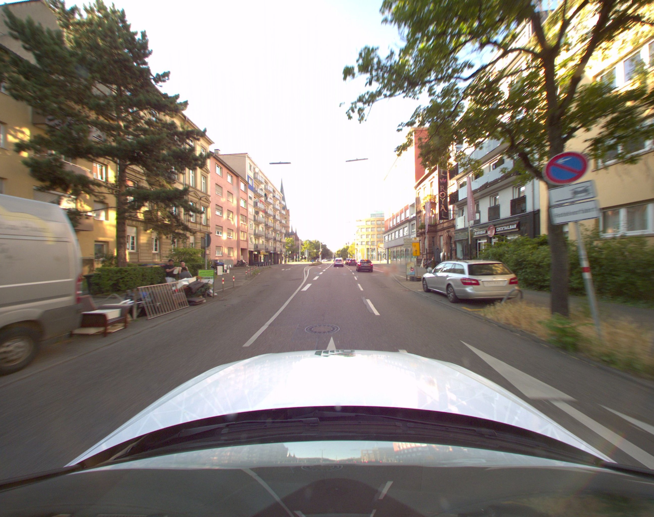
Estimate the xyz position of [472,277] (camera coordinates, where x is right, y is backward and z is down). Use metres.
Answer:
(4.47, -7.75, 0.65)

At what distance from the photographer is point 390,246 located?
190 feet

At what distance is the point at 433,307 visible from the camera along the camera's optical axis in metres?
7.76

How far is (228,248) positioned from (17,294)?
3605 centimetres

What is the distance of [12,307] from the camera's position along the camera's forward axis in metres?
3.65

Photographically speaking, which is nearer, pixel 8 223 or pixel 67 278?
pixel 8 223

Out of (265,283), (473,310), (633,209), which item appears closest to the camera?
(473,310)

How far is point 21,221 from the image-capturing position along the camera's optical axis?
3810mm

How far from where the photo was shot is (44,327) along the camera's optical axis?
4.19 meters

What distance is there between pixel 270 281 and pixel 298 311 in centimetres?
1167

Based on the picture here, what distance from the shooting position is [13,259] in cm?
366

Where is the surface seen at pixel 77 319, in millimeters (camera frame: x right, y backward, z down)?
(-4769, -4593, 1151)

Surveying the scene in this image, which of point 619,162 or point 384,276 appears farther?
point 384,276

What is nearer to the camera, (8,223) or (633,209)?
(8,223)

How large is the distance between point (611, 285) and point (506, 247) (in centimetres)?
694

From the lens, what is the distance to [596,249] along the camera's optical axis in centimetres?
936

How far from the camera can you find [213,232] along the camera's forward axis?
109ft

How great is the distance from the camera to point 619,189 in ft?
32.2

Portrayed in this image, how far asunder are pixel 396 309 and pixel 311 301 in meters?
3.11

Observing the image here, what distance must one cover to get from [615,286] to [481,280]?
13.8ft

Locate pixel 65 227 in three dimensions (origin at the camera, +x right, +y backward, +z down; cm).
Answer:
(-486, -447, -53)

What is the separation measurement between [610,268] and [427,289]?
230 inches

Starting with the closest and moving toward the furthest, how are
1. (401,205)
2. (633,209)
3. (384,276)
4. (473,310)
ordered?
(473,310)
(633,209)
(384,276)
(401,205)
